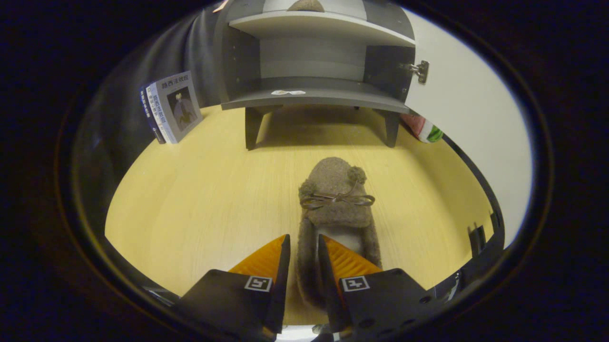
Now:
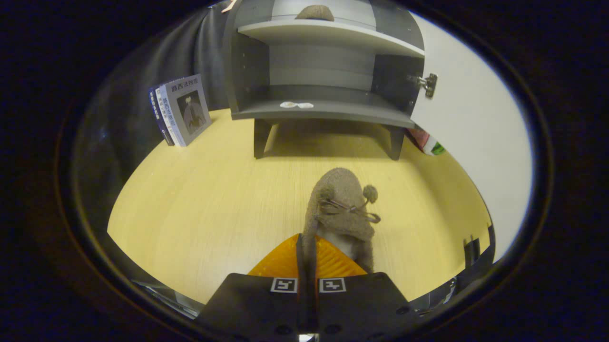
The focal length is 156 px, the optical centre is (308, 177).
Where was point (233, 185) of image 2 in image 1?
[225, 177]
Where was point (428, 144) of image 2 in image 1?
[423, 131]
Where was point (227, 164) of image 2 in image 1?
[218, 157]
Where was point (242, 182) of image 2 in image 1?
[235, 174]
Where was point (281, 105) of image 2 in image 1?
[273, 93]
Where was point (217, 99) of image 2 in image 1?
[208, 96]
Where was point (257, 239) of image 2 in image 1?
[251, 232]
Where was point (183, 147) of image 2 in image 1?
[175, 144]
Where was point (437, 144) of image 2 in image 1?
[432, 131]
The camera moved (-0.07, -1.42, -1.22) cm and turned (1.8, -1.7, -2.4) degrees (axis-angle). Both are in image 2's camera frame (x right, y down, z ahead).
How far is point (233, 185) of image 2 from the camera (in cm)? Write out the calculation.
In image 1: (225, 177)
Lens distortion: too large to triangulate
Depth ≈ 26.2 cm
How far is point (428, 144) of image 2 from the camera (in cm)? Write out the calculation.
In image 1: (423, 131)
Lens distortion: too large to triangulate
Depth ≈ 34.8 cm
